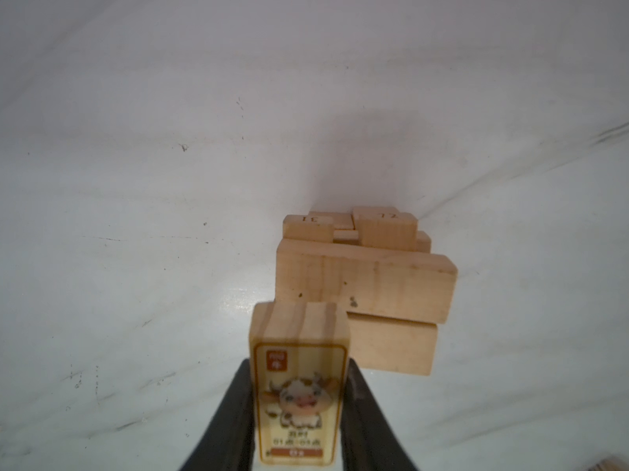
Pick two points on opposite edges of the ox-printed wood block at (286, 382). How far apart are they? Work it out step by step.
Physical size ≈ 2.7 cm
Endpoints: (253, 382), (343, 384)
Apparent size = √((343 - 253)² + (384 - 382)²) = 90 px
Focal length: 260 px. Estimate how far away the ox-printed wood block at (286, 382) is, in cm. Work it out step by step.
Depth = focal length × physical size / apparent size = 260 × 2.7 / 90 = 7.8 cm
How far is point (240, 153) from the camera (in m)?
0.18
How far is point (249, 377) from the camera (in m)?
0.08
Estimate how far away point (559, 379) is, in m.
0.19
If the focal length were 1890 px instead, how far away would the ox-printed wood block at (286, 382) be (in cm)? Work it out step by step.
Depth = focal length × physical size / apparent size = 1890 × 2.7 / 90 = 56.7 cm
